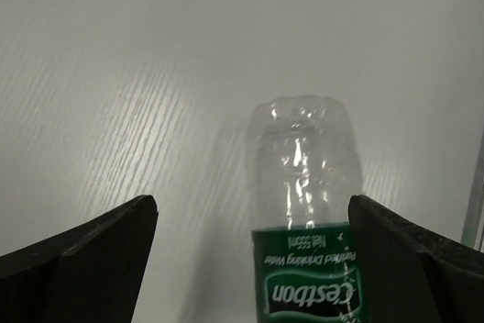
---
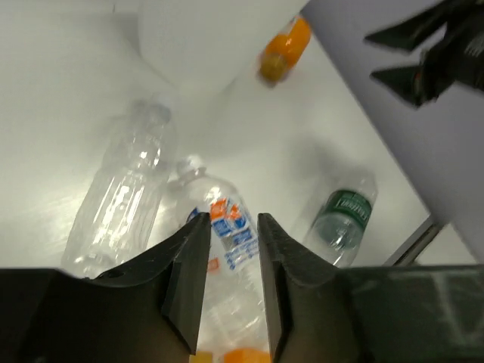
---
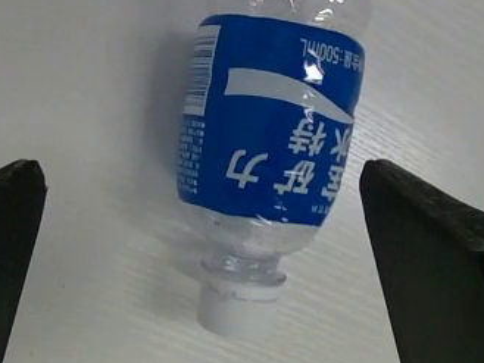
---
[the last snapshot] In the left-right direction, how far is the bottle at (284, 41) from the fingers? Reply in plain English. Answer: Maybe 1.1 inches to the right.
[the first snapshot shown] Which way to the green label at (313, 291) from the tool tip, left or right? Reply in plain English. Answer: The answer is right.
